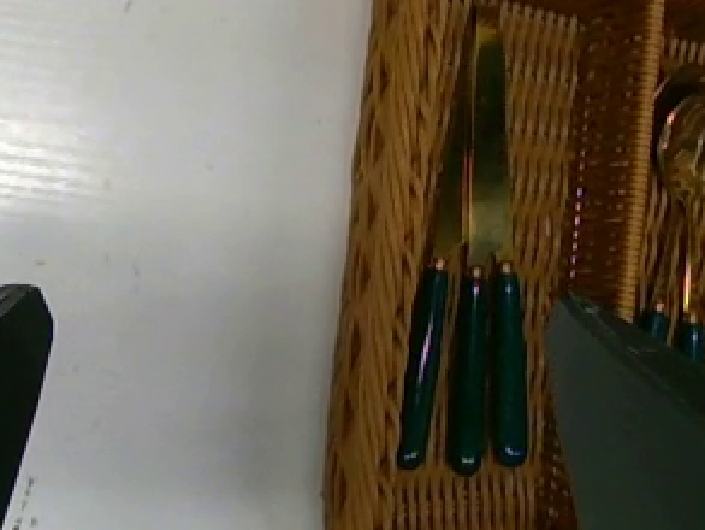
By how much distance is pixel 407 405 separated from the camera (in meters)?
0.383

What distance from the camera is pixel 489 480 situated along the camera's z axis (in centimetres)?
40.9

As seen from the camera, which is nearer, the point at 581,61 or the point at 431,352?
the point at 431,352

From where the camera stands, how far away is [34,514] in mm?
350

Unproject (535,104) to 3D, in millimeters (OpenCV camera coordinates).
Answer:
(79, -69, 408)

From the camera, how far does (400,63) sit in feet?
1.088

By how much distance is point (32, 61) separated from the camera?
0.342 meters

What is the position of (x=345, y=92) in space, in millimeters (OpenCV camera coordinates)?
(-3, -71, 384)

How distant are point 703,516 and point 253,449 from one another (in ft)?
0.981

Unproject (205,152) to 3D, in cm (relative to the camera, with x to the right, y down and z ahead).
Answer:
(-5.7, -4.4, 36.6)

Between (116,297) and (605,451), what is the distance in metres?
0.264

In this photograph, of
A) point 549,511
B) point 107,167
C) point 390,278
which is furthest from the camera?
point 549,511

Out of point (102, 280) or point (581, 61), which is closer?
point (102, 280)

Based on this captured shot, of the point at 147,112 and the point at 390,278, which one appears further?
the point at 147,112

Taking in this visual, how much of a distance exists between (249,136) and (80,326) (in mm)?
97

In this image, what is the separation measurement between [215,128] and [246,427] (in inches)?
4.63

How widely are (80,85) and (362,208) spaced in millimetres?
117

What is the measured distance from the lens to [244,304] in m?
0.374

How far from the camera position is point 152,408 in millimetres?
363

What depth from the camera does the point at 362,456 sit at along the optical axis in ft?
1.086

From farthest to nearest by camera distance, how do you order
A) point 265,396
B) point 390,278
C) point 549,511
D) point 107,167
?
1. point 549,511
2. point 265,396
3. point 107,167
4. point 390,278

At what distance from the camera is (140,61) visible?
1.166 ft
